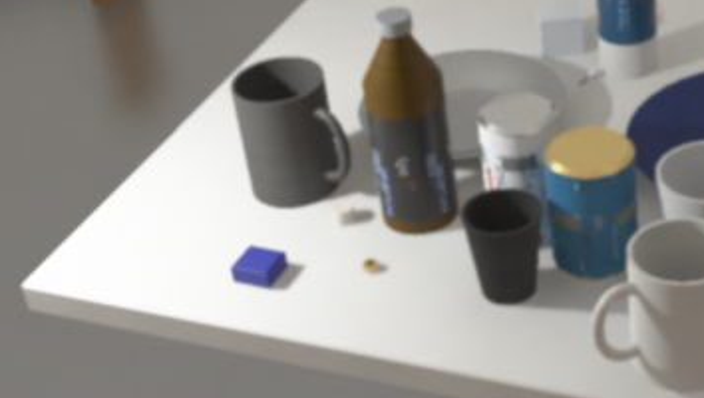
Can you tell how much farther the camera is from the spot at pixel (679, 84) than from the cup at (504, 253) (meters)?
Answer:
0.25 m
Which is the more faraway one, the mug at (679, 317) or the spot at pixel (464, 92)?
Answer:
the spot at pixel (464, 92)
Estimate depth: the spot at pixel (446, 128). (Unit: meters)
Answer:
1.30 m
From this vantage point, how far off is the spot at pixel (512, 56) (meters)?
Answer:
1.53 m
